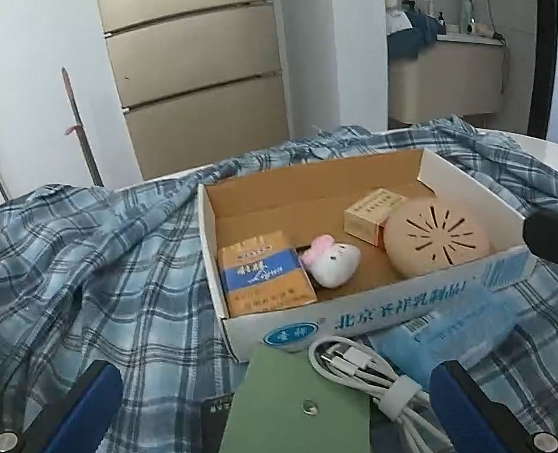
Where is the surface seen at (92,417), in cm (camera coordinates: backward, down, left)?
(-7.8, 4.9, 4.9)

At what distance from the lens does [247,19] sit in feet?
3.333

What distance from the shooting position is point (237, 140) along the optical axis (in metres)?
1.204

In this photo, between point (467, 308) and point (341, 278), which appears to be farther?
point (341, 278)

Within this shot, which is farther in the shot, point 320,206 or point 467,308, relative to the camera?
point 320,206

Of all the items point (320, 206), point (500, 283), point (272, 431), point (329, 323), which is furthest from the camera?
point (320, 206)

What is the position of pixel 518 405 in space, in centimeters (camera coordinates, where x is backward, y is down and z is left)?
(-16.1, 10.0, -13.9)

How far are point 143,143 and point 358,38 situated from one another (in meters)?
0.877

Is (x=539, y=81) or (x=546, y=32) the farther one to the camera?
(x=539, y=81)

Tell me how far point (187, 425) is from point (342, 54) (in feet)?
4.484

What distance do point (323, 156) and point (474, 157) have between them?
0.622 feet

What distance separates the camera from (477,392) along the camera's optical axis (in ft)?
0.263

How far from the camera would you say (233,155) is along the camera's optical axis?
1225 mm

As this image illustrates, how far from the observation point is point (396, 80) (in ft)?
4.821

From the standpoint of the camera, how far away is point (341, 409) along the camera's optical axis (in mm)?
166

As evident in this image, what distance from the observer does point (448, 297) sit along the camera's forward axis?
225 mm

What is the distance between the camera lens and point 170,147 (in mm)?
1128

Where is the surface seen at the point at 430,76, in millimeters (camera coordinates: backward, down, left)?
(-1421, -664, -655)

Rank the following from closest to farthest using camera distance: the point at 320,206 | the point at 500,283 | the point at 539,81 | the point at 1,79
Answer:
1. the point at 500,283
2. the point at 320,206
3. the point at 1,79
4. the point at 539,81

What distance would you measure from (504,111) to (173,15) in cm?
189.2

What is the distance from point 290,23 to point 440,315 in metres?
1.624

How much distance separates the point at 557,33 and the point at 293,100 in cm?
150.5

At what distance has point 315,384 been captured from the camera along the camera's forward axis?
0.179m
